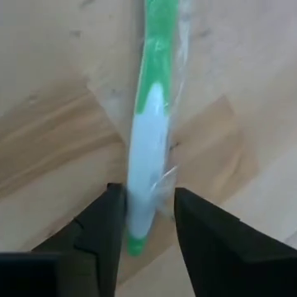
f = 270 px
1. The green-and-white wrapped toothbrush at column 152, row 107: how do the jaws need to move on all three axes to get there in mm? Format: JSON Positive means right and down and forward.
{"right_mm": 0, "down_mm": -36, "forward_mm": 4}
